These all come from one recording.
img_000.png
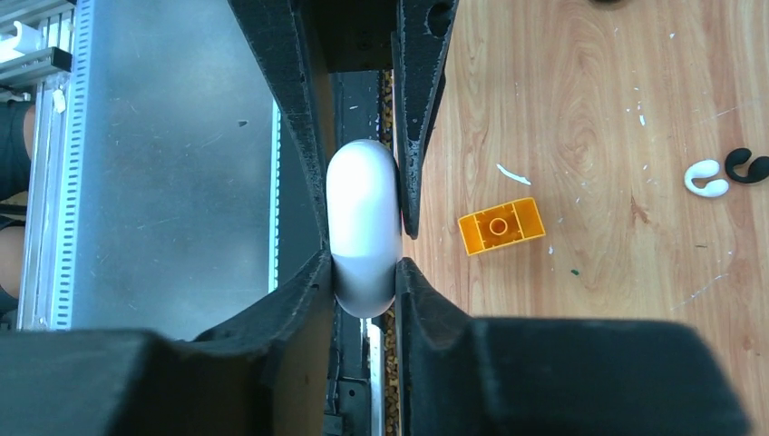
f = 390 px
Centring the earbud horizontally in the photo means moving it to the left.
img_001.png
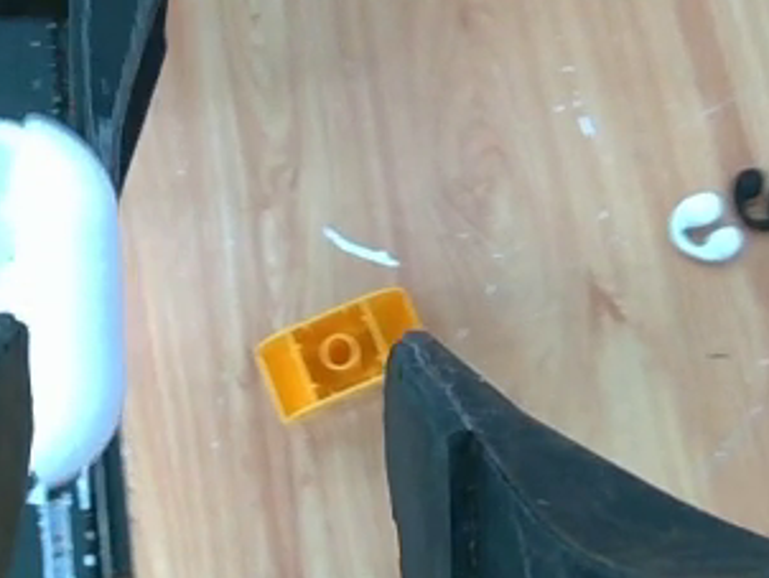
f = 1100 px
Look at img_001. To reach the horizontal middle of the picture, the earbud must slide left.
